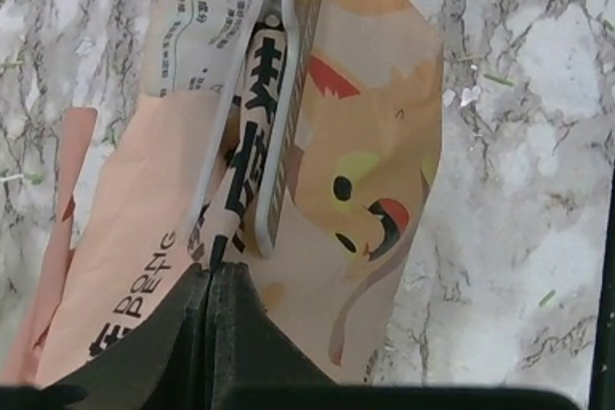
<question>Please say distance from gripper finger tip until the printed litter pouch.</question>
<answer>88 mm</answer>
